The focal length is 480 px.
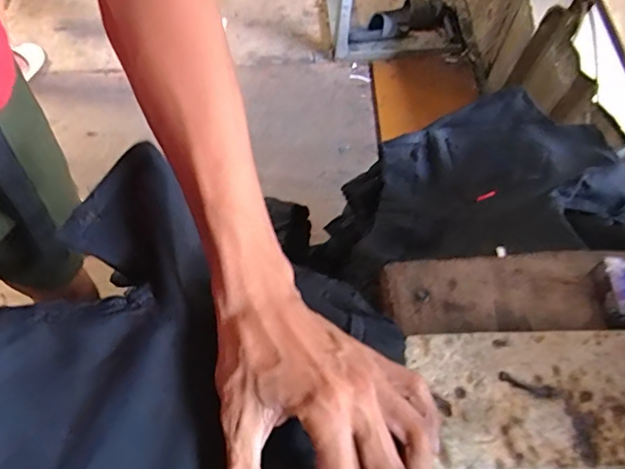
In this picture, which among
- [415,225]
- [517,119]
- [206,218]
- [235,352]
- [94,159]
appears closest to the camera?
[235,352]

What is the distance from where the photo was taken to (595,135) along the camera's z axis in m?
0.754

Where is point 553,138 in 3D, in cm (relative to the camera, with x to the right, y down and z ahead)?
(36.9, -14.6, 74.8)

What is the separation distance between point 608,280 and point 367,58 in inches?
62.26

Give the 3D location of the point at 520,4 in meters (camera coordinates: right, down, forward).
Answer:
(0.644, -0.710, 1.536)

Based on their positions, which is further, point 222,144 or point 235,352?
point 222,144

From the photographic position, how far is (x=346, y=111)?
5.568 feet

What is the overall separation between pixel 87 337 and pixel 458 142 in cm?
63.1

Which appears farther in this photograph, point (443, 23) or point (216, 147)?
point (443, 23)

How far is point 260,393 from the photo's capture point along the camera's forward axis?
254mm

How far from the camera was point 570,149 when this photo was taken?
2.375 feet

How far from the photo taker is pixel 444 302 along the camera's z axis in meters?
0.379

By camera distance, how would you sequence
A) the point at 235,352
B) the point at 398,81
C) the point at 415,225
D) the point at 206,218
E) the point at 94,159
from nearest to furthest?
1. the point at 235,352
2. the point at 206,218
3. the point at 415,225
4. the point at 94,159
5. the point at 398,81

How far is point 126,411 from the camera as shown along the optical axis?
278 millimetres

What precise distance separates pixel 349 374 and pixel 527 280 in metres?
0.210

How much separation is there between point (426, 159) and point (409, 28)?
1351 mm

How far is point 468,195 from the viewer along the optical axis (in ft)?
2.262

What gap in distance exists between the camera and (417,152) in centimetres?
76.0

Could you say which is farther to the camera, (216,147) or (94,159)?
(94,159)

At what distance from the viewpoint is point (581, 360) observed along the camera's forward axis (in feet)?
1.098

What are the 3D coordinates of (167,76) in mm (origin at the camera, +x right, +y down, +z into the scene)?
(-91, -98, 305)

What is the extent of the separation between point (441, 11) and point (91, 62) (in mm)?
1368

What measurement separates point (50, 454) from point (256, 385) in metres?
0.124
